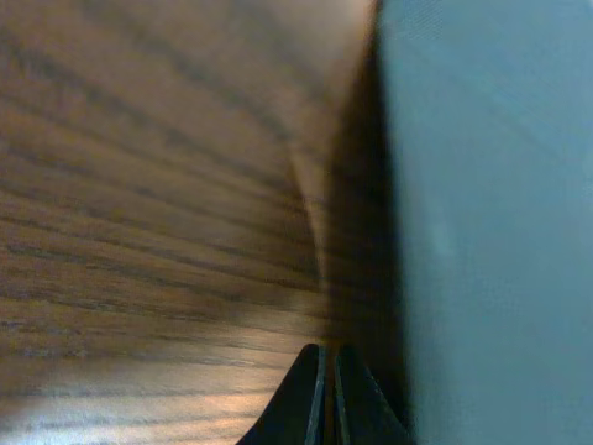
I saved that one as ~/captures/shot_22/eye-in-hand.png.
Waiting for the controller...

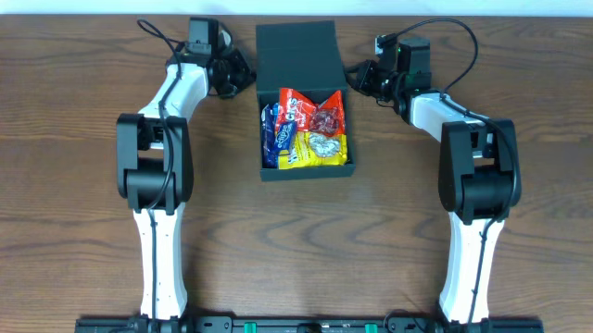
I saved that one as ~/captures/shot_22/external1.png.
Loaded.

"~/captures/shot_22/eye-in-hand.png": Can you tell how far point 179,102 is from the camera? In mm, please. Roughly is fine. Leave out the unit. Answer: 85
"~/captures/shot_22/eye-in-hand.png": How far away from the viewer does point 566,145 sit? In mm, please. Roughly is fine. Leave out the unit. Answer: 202
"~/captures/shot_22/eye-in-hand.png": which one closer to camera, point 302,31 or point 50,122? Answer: point 50,122
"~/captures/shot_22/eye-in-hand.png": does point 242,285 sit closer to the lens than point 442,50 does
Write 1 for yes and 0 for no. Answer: 1
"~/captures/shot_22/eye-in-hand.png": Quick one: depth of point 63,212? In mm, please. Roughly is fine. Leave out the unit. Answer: 77
